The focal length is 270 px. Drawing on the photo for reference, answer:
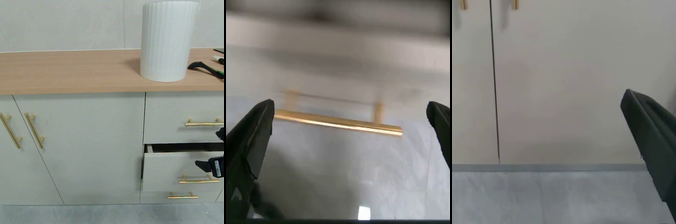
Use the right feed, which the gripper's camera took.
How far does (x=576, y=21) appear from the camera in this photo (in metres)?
0.470

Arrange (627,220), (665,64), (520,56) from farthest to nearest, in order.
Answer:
(627,220) → (665,64) → (520,56)

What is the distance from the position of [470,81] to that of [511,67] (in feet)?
0.287

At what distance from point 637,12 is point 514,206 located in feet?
1.848

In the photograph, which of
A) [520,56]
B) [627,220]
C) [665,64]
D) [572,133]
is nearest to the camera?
[520,56]

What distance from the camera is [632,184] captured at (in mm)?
862

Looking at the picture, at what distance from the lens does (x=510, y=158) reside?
2.283 feet

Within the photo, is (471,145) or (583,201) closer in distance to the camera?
(471,145)

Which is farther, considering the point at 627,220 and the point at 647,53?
the point at 627,220

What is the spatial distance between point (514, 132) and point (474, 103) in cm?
12.9

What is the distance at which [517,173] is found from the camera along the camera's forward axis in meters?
0.816

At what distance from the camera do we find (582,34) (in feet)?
1.607

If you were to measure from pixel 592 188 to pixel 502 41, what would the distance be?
53.5 centimetres

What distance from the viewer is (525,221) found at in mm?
724

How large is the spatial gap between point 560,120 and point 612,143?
16.5 cm

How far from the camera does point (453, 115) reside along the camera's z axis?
0.562m

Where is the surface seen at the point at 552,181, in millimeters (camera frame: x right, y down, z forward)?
(-37, 206, 820)

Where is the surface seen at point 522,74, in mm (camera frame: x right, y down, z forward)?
(-81, -74, 523)

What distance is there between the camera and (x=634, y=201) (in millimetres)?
823

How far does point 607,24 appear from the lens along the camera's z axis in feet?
1.593

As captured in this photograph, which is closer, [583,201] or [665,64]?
[665,64]

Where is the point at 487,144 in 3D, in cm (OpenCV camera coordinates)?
(-18.7, 7.9, 64.6)

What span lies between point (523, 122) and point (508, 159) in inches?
5.60
